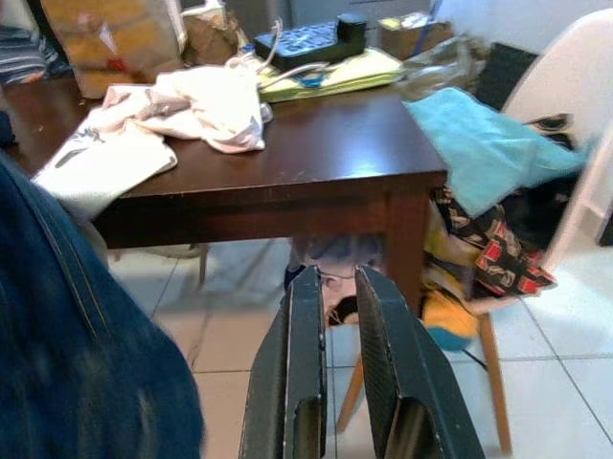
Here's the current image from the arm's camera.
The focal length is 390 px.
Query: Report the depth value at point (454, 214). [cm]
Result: 46 cm.
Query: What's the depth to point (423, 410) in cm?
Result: 6 cm.
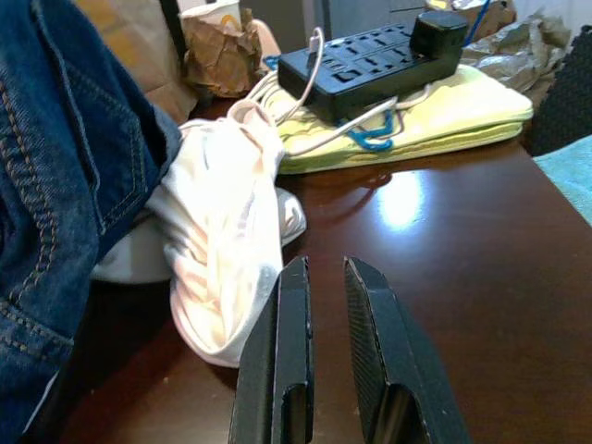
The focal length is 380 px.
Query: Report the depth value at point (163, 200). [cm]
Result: 24 cm.
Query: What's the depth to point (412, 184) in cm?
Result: 29 cm.
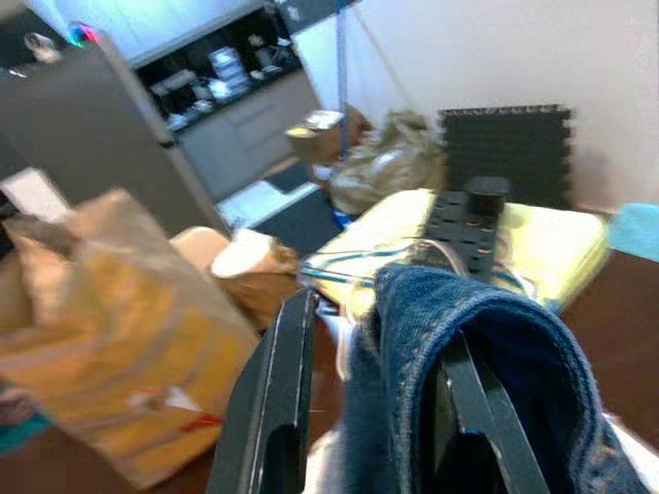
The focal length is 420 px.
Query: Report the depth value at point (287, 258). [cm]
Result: 55 cm.
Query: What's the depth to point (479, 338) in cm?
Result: 8 cm.
